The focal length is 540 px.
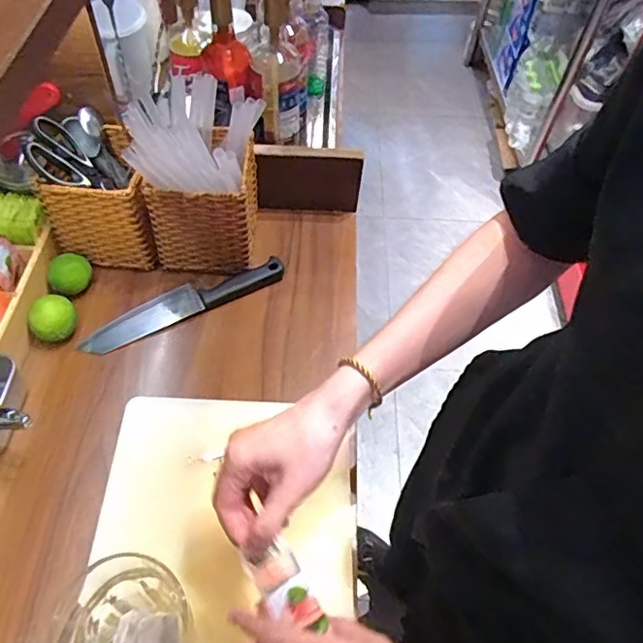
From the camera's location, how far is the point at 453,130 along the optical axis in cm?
213.6

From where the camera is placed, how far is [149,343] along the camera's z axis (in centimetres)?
64.2

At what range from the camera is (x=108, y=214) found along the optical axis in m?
0.62

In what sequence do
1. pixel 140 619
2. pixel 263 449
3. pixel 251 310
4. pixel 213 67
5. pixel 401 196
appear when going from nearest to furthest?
1. pixel 263 449
2. pixel 140 619
3. pixel 251 310
4. pixel 213 67
5. pixel 401 196

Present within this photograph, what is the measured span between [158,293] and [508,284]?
17.15 inches

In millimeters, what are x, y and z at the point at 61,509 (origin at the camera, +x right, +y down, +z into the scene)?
(-267, 192, 534)

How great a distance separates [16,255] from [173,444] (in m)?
0.31

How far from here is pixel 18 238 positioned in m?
0.63

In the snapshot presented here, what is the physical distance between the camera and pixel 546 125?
1643 millimetres

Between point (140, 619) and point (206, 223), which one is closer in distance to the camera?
point (140, 619)

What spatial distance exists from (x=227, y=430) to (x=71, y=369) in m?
0.20

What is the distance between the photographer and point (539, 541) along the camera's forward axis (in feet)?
1.04

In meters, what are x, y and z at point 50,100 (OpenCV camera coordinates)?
(-0.322, -0.263, 0.605)

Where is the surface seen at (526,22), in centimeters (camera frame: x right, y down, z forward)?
(66.0, -97.8, 180.7)

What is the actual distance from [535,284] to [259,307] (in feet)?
1.14

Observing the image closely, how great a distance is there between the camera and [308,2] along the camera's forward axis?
0.94m

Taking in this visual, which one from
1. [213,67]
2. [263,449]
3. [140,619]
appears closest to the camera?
[263,449]

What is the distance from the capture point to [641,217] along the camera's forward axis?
26.4cm

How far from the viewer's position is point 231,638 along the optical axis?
0.48 metres

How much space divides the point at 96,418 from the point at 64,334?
112 mm

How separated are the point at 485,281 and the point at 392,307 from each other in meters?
1.22

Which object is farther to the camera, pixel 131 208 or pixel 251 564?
pixel 131 208
